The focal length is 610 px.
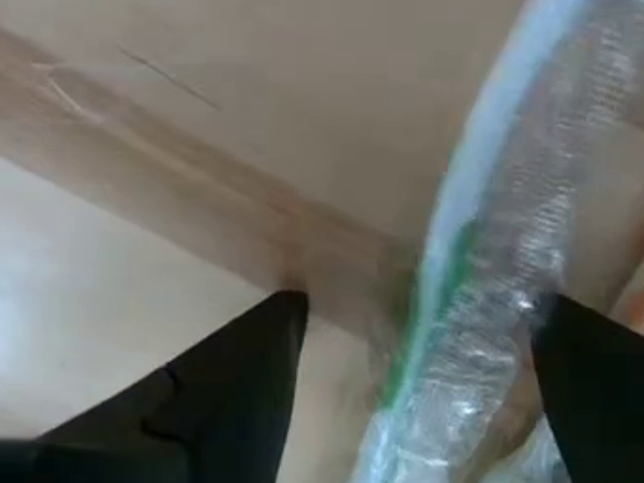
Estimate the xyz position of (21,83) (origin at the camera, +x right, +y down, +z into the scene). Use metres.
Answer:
(-0.041, -0.022, 0.086)

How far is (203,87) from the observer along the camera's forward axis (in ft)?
0.279

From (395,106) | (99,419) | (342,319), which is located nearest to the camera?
(99,419)

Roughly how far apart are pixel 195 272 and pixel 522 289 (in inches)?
2.11

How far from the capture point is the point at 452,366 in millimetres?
108

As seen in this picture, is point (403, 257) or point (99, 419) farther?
point (403, 257)

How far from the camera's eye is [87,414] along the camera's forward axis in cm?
6.6

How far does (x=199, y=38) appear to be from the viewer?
8.2 cm

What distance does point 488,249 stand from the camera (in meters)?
0.096

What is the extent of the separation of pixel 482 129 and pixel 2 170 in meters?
0.071

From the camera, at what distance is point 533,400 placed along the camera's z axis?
0.366 feet

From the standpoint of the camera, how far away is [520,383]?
4.31 inches

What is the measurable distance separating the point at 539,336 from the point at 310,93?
55mm

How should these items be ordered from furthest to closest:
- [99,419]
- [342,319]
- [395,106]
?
[342,319], [395,106], [99,419]

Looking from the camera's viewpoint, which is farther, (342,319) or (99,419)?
(342,319)

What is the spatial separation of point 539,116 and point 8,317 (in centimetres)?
9.2

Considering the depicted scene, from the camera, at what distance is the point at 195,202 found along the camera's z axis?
95mm

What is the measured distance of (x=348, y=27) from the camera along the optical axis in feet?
0.262

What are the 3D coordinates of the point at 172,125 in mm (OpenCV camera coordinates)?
(-21, -17, 88)

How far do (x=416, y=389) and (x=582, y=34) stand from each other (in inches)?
2.58

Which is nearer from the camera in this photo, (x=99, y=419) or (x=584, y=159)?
(x=99, y=419)

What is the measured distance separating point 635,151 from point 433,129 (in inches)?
1.19

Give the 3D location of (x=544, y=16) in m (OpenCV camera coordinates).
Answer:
(0.029, -0.030, 0.077)
